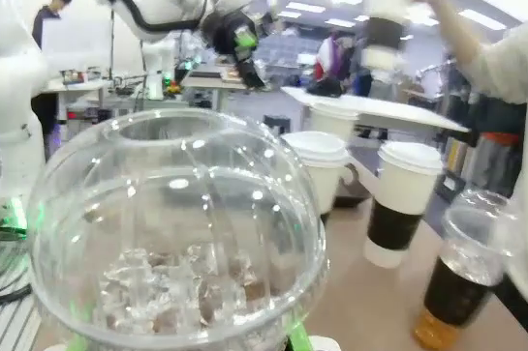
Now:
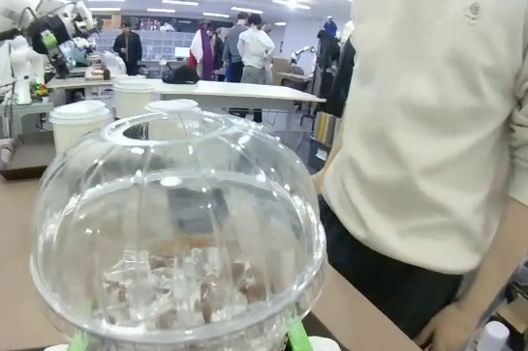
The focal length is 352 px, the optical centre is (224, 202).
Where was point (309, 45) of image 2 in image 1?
[434, 65]
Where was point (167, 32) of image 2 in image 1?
[289, 37]
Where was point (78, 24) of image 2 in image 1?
[266, 25]
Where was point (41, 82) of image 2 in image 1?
[170, 78]
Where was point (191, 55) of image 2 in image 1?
[317, 63]
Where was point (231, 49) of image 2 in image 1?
[359, 61]
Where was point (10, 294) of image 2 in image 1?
out of view
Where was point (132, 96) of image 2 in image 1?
[336, 122]
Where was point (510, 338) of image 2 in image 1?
out of view
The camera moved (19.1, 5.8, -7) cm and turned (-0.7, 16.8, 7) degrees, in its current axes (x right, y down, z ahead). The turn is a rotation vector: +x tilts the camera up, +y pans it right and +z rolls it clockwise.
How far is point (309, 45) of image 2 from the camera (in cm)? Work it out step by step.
Match in image 1: (434, 65)
Lens distortion: too large to triangulate
Depth by eye ~ 594.5 cm
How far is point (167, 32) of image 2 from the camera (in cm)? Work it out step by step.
Match in image 1: (289, 37)
Lens distortion: too large to triangulate
Depth by eye ~ 566.6 cm
